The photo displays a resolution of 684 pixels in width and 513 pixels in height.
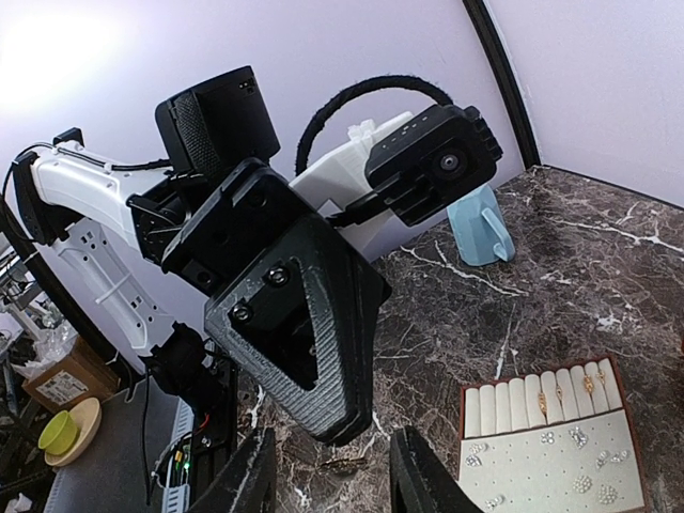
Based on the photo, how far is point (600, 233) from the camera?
0.422m

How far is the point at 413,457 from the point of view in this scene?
0.075 meters

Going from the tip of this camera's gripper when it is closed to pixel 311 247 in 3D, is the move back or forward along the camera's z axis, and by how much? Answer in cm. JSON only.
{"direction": "forward", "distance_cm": 3.7}

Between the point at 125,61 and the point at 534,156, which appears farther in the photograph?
the point at 534,156

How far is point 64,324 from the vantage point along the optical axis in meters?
0.701

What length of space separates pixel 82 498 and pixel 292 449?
0.434 metres

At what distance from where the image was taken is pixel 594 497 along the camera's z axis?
17.9cm

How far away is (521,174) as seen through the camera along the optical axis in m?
0.671

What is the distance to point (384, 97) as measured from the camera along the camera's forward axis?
0.621 m

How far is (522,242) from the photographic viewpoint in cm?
50.3

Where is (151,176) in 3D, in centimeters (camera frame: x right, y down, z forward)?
(-15.3, -6.8, 28.0)

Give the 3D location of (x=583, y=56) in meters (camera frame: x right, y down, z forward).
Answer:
(0.396, -0.318, 0.424)

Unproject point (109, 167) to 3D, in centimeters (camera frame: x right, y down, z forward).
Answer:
(-20.3, -8.2, 28.6)

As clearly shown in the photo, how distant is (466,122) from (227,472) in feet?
0.447

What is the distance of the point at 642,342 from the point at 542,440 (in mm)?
157

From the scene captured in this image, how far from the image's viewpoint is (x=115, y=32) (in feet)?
1.536

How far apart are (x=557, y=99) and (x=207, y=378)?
30.05 inches

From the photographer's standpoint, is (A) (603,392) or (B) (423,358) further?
(B) (423,358)

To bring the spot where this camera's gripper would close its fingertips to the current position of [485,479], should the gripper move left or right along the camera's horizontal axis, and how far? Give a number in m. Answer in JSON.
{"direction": "right", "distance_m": 0.124}

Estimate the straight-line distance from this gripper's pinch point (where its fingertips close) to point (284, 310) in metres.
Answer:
0.059

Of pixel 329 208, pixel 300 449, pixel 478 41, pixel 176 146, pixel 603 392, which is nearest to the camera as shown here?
pixel 329 208

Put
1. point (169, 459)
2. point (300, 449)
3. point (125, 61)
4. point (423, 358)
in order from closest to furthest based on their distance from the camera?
point (300, 449) < point (423, 358) < point (169, 459) < point (125, 61)

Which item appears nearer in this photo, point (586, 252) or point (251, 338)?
point (251, 338)

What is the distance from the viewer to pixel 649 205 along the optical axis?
1.315 ft

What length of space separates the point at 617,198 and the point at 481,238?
0.254 m

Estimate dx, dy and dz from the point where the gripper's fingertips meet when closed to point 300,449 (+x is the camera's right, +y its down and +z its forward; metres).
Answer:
(-0.037, 0.172, 0.295)

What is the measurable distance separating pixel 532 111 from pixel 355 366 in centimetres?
74.7
